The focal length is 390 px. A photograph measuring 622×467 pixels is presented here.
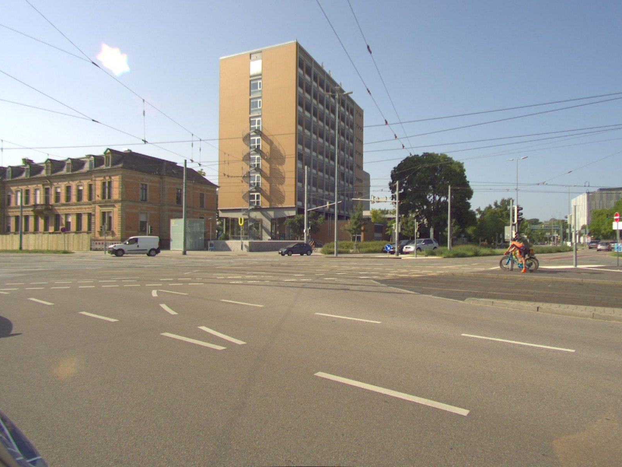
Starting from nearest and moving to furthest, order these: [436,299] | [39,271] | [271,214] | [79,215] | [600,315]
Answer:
[600,315] < [436,299] < [39,271] < [79,215] < [271,214]

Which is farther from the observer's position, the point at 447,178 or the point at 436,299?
the point at 447,178

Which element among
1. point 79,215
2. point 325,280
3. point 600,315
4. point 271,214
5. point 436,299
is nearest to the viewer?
point 600,315

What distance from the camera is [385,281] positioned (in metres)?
14.7

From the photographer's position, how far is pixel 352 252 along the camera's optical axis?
5276 centimetres

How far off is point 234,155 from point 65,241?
3673 centimetres

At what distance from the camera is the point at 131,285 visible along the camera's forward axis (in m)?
13.1

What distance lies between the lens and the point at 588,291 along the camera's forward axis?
1240 centimetres

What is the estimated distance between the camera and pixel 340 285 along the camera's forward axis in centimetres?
1357

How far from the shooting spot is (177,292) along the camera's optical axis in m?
11.5

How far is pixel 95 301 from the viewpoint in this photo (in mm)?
9352

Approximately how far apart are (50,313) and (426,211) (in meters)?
74.7

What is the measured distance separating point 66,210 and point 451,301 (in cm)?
6353

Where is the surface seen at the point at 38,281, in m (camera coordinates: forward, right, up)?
(14.36, -10.09, -1.73)

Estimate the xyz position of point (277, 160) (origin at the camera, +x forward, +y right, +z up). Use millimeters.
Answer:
(74374, -6355, 13682)

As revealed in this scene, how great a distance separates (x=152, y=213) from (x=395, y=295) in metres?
53.1

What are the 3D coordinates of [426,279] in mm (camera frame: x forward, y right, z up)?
(16128, 4809, -1854)

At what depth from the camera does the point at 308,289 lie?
1237 cm

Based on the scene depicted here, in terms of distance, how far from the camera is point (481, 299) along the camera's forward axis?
9.59 metres

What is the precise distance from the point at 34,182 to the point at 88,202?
13.7m

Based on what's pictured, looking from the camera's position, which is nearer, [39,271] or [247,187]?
[39,271]

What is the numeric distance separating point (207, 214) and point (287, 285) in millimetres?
57741
